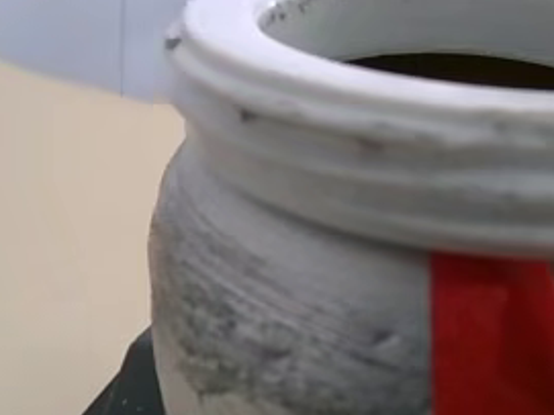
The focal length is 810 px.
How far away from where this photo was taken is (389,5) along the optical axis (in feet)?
0.219

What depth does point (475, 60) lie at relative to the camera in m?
0.069

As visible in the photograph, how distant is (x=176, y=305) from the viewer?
59 mm

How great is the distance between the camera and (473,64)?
0.069 meters

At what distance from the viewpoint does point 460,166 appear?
53 mm

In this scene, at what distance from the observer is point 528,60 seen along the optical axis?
0.222 ft

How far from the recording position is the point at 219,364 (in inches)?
2.24
